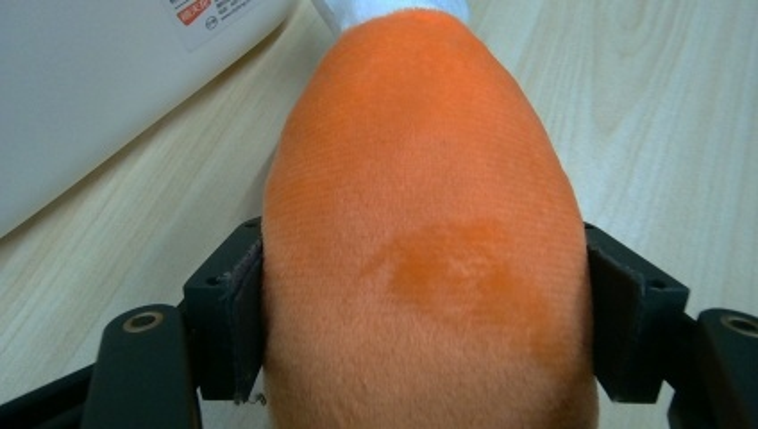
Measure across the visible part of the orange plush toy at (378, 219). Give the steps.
True size: about 6.0 cm
Opposite edges: (263, 221), (579, 216)
Size in the image = sqrt((579 - 263)^2 + (221 - 216)^2) = 316 px
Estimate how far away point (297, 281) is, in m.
0.064
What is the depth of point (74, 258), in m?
0.114
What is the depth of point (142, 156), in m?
0.125
